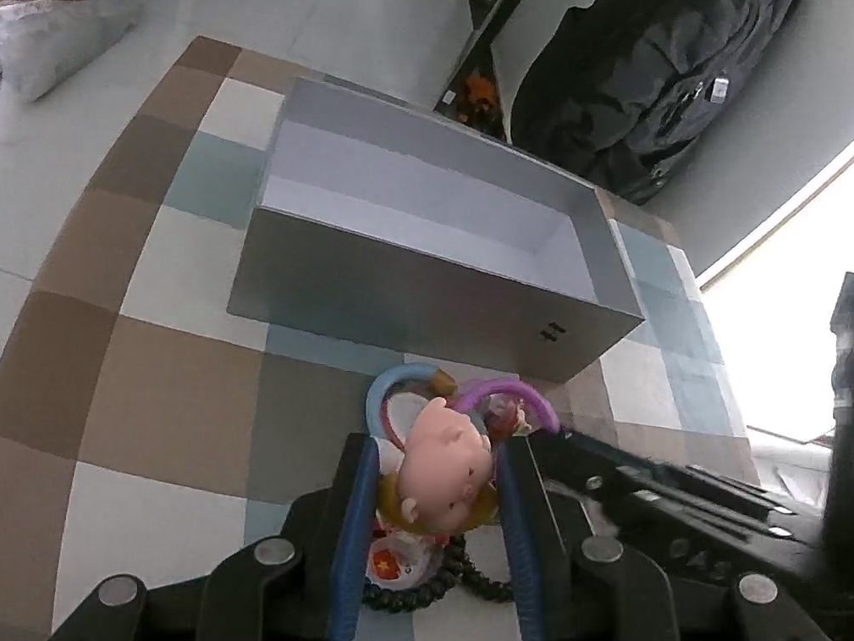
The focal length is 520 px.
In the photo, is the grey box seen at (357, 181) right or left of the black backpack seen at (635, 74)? Left.
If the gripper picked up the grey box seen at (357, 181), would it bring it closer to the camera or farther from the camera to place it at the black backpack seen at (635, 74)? Farther.
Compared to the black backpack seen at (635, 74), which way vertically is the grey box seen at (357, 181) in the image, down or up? Down.
